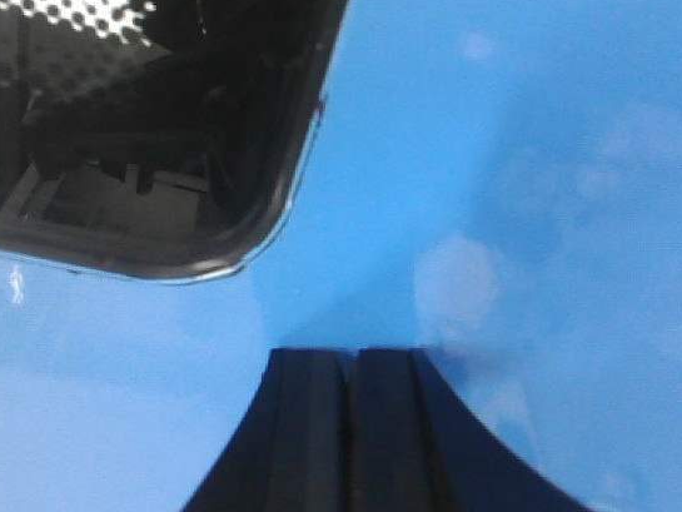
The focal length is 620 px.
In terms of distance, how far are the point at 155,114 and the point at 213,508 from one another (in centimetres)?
5.6

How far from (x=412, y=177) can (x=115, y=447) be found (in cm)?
7.8

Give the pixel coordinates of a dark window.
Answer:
(109,102)

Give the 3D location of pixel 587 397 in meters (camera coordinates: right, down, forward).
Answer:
(0.044, 0.025, 0.113)

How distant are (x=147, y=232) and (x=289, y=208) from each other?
0.024 metres

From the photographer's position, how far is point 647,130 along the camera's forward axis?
9.4 cm

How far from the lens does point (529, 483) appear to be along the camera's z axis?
2.86 inches

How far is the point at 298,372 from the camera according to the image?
0.101 meters

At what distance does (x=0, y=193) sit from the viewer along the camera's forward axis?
3.94 inches

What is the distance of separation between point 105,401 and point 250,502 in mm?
56

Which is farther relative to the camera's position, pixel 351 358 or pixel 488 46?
pixel 351 358

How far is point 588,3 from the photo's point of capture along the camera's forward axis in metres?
0.085

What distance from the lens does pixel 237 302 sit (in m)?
0.108

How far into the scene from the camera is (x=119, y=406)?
11.8cm

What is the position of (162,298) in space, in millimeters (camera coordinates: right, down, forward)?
(-31, 7, 107)

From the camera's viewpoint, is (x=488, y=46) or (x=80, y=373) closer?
(x=488, y=46)

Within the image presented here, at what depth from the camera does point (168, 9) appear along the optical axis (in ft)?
0.282
